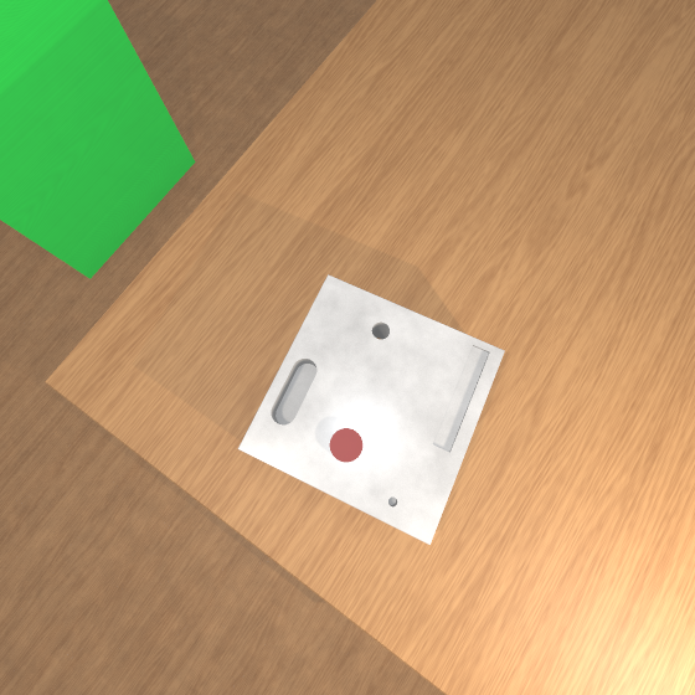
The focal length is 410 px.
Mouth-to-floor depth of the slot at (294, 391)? 27mm
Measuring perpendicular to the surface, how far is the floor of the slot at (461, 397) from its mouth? 4mm
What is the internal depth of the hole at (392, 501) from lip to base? 14mm
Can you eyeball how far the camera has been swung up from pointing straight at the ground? 14°
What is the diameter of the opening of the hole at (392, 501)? 9mm
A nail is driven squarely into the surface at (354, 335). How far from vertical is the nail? 0°
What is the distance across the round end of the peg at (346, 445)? 34mm
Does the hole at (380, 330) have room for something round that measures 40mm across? no
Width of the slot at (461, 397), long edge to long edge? 19mm
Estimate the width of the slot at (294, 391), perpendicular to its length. 27mm
